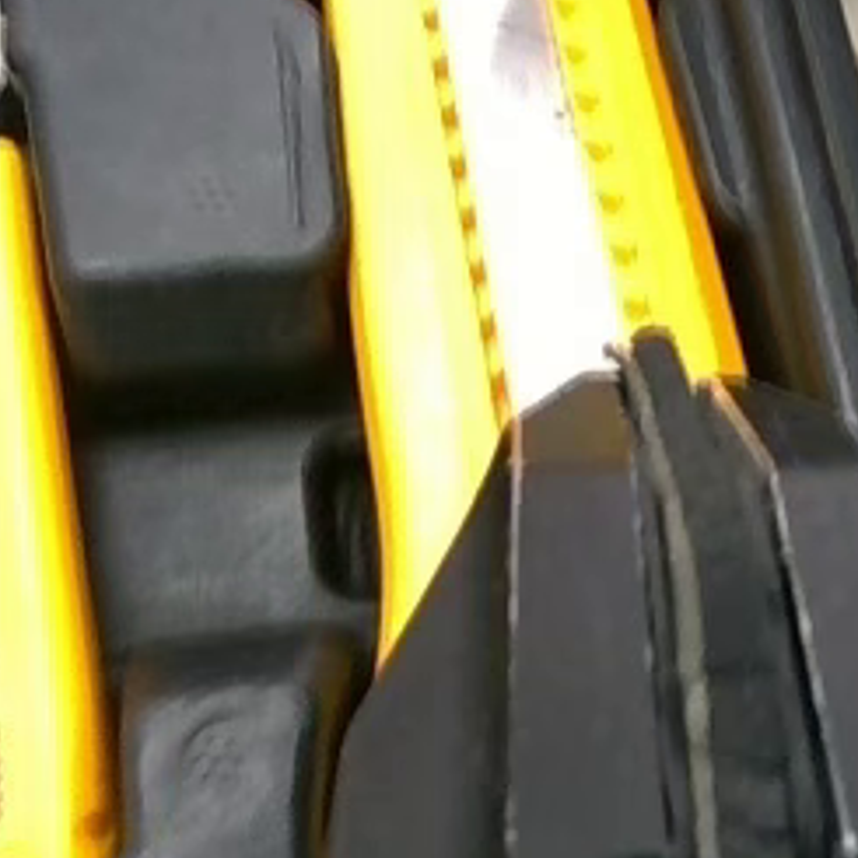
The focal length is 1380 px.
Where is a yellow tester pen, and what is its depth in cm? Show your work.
Position in the image: (527, 201)
Opposite edges: (343, 127), (667, 97)
Apparent span = sqrt((667 - 343)^2 + (127 - 97)^2) = 325 px
True span ≈ 2.6 cm
Depth = focal length * true span / apparent span = 1380 * 2.6 / 325 = 11.0 cm
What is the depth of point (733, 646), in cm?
6.3
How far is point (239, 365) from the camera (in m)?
0.104
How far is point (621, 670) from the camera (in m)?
0.061
